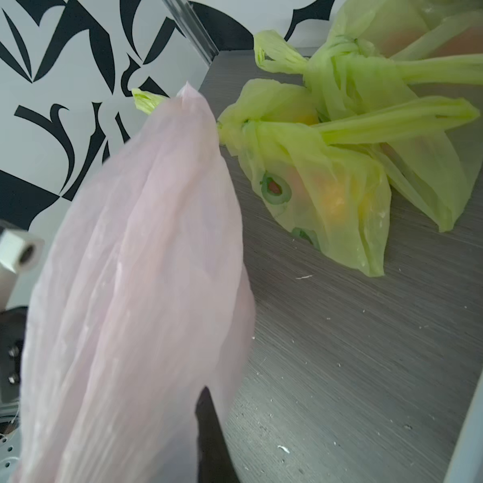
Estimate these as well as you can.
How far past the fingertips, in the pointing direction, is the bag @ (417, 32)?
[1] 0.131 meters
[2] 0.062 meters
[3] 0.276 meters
[3] 0.276 meters
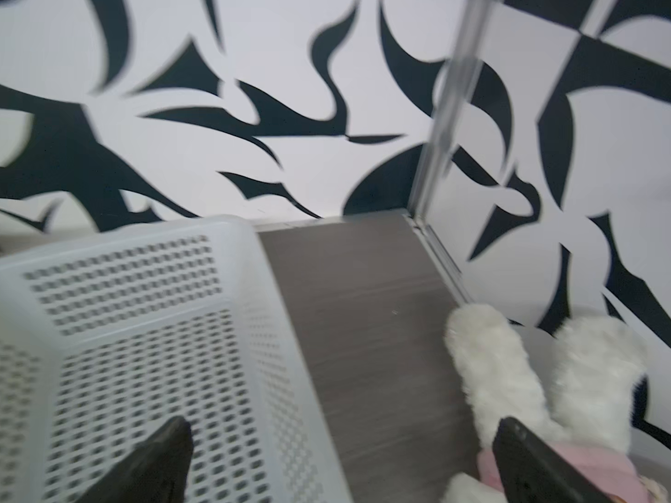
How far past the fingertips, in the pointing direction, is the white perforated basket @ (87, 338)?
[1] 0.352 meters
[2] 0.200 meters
[2] 0.200 meters
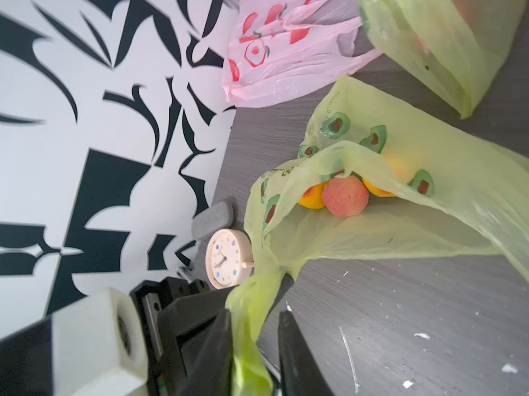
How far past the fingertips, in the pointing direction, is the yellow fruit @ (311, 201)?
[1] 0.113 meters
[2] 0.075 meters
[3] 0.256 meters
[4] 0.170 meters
[3] 0.256 meters
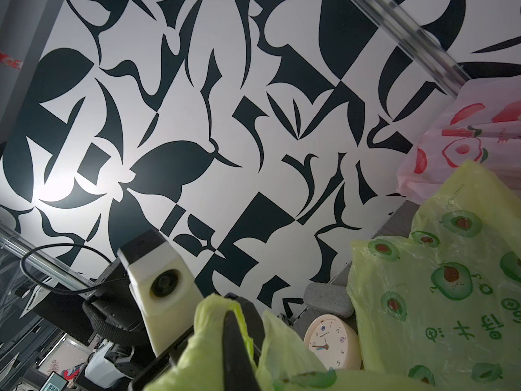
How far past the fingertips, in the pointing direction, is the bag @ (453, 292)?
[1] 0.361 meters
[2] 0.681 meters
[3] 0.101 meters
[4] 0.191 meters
[4] 0.191 meters
